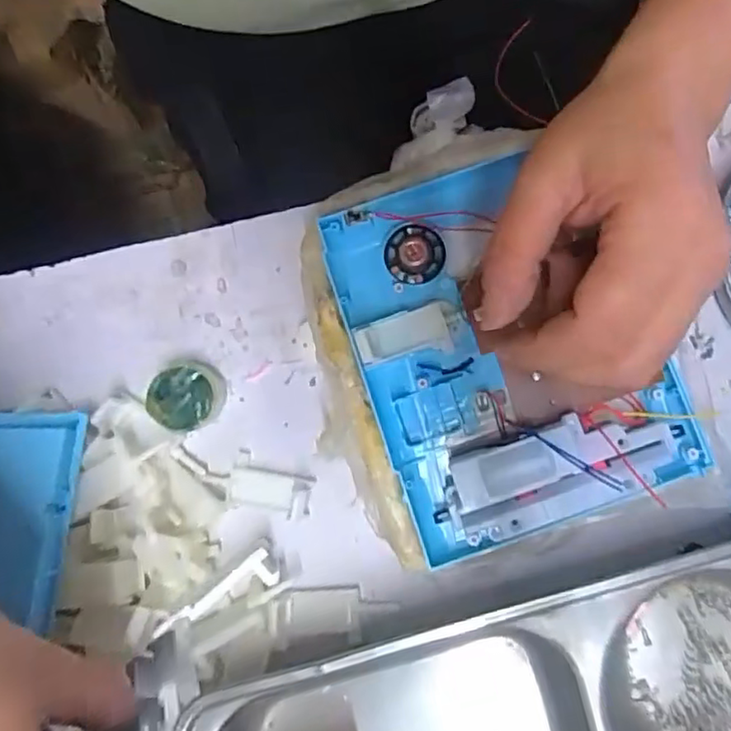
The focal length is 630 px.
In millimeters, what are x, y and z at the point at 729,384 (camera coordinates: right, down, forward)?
(186, 9, 299)

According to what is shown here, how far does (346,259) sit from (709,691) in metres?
0.26

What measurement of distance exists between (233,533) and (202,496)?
0.081 feet

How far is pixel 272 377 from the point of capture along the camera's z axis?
0.34 m

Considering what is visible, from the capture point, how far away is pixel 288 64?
415mm

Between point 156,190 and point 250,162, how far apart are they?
557 millimetres

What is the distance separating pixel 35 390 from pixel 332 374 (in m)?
0.16

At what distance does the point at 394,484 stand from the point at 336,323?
0.07 m

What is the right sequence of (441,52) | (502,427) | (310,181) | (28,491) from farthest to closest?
(310,181) → (441,52) → (28,491) → (502,427)

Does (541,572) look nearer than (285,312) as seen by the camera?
Yes

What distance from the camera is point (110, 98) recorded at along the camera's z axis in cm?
65.7

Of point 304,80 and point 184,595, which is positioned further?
point 304,80

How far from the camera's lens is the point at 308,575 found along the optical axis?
0.33 metres

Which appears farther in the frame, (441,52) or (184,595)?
(441,52)

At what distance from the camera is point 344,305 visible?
0.29 m

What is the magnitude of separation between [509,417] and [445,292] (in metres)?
0.06

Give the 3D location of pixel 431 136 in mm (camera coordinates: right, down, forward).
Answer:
(34, -117, 299)

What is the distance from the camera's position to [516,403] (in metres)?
0.28

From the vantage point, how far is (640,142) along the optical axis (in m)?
0.20

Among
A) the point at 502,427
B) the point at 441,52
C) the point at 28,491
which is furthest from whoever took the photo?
the point at 441,52

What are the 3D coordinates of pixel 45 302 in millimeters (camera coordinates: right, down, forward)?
(-163, -38, 353)

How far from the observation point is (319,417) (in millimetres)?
330

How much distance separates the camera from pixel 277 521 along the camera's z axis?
0.33 m
